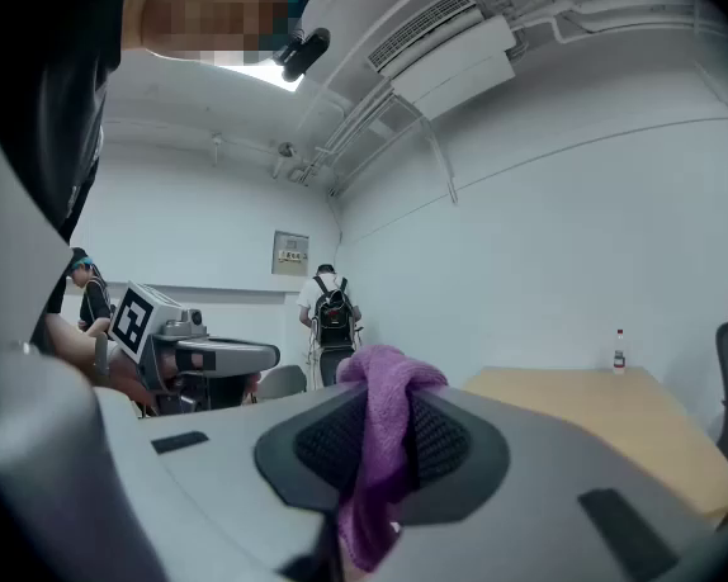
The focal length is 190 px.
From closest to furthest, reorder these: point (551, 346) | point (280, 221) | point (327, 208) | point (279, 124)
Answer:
point (551, 346) < point (279, 124) < point (280, 221) < point (327, 208)

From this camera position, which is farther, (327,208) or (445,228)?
(327,208)

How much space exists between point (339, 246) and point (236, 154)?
1.948 metres

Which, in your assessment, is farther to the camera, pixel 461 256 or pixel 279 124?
pixel 279 124

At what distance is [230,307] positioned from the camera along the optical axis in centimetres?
198.9

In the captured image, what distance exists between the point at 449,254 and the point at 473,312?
0.505 metres

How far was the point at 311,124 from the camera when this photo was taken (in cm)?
177.8

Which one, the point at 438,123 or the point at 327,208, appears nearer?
the point at 438,123

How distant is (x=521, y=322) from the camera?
0.969 metres

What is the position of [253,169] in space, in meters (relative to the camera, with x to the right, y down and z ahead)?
(-1.541, -1.631, 2.180)

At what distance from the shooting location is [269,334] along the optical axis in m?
2.206

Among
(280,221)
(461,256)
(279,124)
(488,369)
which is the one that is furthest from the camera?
(280,221)

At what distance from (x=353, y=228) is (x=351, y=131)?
4.069 feet

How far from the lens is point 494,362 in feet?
3.589

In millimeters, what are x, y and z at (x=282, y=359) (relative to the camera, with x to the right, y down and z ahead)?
(-1000, 825, 2189)

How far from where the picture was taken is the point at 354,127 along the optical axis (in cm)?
171.2

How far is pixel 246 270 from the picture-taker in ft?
6.745

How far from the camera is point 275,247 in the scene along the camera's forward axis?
2.308 metres

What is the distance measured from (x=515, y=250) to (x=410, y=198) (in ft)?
3.783

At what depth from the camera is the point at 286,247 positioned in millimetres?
2391

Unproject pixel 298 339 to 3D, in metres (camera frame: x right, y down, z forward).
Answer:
(-0.830, 0.606, 2.345)

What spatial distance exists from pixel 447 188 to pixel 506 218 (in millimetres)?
613

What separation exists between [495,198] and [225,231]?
8.827 feet
